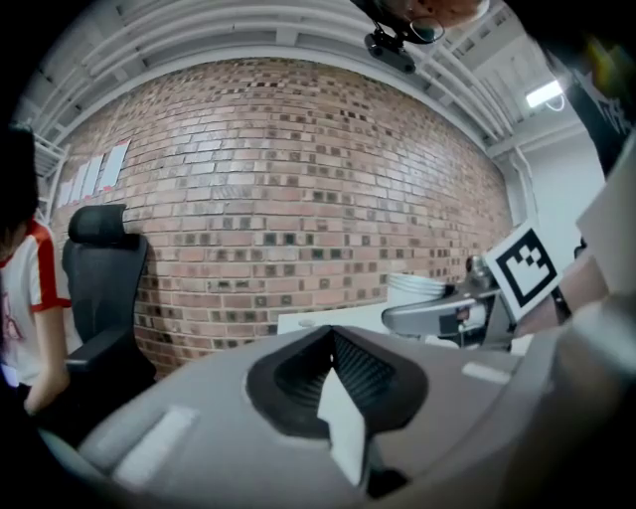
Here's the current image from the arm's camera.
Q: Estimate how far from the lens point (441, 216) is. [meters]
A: About 0.755m
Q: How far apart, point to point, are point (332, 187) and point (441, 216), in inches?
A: About 27.9in
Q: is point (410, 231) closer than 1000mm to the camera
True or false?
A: True
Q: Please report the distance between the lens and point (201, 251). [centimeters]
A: About 45.9cm
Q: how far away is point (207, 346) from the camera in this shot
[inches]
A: About 17.2in
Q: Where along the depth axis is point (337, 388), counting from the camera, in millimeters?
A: About 203mm
